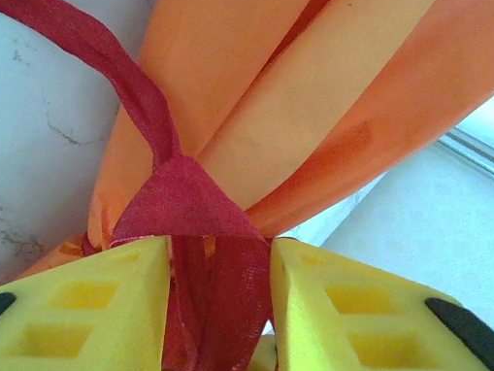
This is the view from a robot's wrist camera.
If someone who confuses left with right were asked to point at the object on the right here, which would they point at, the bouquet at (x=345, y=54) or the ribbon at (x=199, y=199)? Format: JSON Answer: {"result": "the ribbon"}
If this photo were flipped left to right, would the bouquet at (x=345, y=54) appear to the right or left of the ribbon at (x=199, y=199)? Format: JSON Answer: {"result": "left"}
